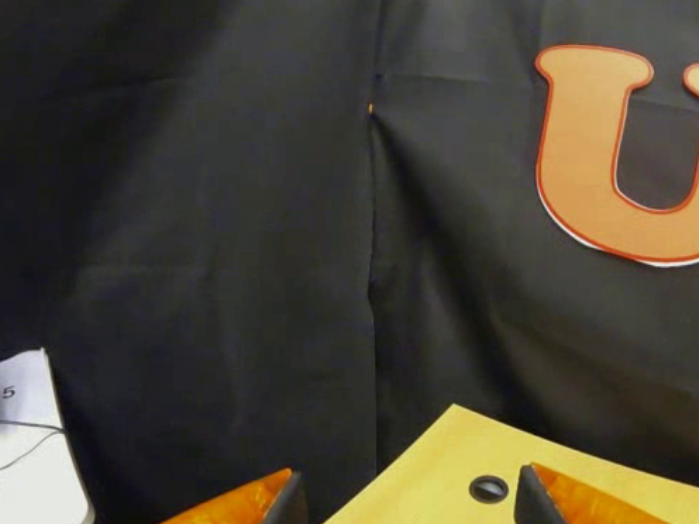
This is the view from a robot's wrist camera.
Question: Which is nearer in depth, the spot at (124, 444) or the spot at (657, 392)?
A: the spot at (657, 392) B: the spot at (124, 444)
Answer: A: the spot at (657, 392)

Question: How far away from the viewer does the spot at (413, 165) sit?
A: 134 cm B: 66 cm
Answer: B: 66 cm

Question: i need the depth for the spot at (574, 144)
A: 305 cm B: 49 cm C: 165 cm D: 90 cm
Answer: B: 49 cm

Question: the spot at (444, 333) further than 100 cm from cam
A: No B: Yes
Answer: A: No

